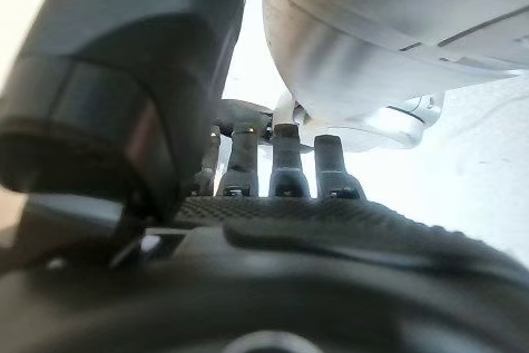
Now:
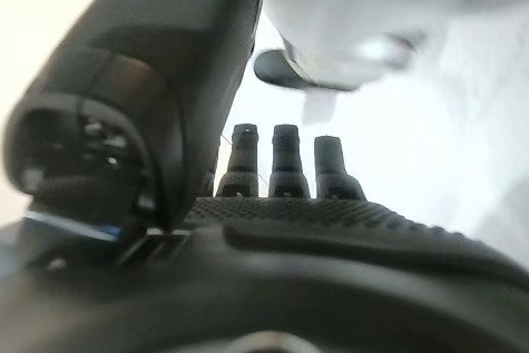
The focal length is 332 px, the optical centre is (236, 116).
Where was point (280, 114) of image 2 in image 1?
hidden
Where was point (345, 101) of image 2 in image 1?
hidden
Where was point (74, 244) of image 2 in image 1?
on the gripper
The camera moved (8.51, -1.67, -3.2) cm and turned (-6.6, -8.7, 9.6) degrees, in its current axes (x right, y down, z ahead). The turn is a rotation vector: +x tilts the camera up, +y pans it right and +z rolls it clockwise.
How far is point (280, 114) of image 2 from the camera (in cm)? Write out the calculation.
Same point in image 1: hidden, so can't triangulate
Depth by eye ≈ 64.8 cm
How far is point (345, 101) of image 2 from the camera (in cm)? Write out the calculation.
Same point in image 1: hidden, so can't triangulate
Depth by eye ≈ 61.3 cm
